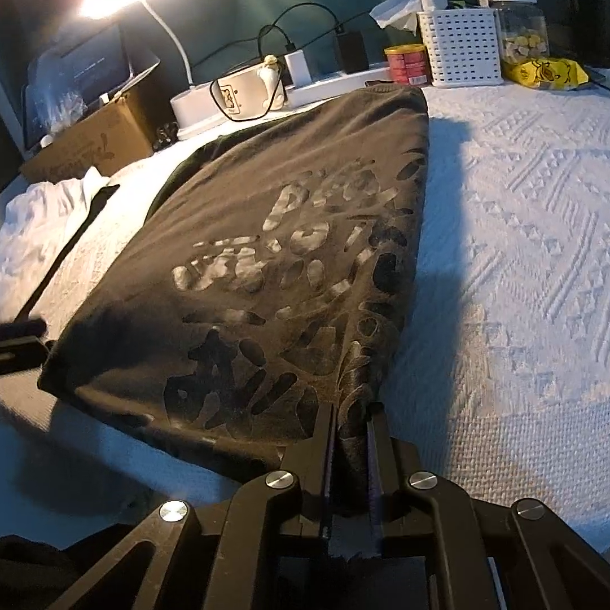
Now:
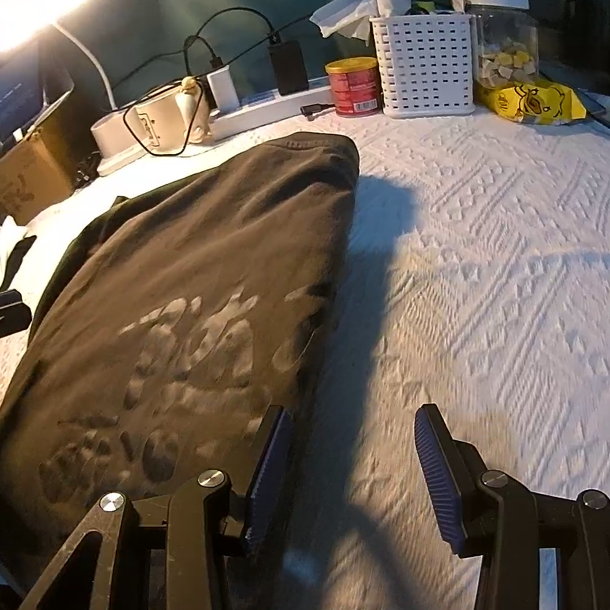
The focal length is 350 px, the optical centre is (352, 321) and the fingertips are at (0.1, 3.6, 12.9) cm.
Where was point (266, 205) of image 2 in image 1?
[365, 123]
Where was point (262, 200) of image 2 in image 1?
[361, 120]
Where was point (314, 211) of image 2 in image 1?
[404, 120]
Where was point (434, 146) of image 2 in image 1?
[475, 102]
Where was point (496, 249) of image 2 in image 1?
[530, 147]
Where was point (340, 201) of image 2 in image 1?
[422, 117]
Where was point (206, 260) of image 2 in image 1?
[323, 152]
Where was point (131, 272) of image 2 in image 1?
[255, 164]
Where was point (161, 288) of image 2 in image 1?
[285, 170]
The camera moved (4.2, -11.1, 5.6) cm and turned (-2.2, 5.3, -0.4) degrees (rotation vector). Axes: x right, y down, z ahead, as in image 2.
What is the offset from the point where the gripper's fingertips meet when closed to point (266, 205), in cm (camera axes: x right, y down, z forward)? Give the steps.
In image 1: (365, 123)
Lens distortion: too large to triangulate
Estimated depth ≈ 20.8 cm
Right of the camera ≈ -5.5 cm
Down from the camera ≈ -7.3 cm
From the fingertips = (right, down, depth) − fingertips = (-5.5, -7.3, 20.8) − (0.1, 3.6, 12.9) = (-5.6, -10.9, 7.9) cm
Is that point where the fingertips would close? no
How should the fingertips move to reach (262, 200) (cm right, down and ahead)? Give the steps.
In image 1: (361, 120)
Lens distortion: too large to triangulate
Estimated depth ≈ 21.1 cm
Right of the camera ≈ -5.8 cm
Down from the camera ≈ -7.9 cm
From the fingertips = (right, down, depth) − fingertips = (-5.8, -7.9, 21.1) − (0.1, 3.6, 12.9) = (-5.9, -11.5, 8.2) cm
Is that point where the fingertips would close? no
